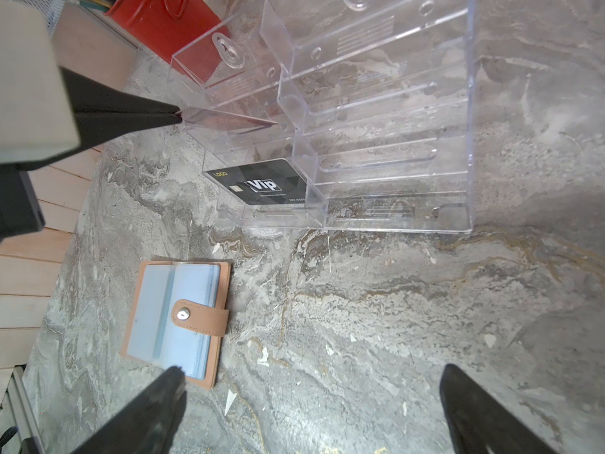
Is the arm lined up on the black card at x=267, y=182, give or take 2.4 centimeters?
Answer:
No.
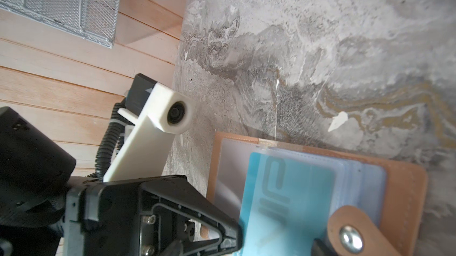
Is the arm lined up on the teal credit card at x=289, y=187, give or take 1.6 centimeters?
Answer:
No.
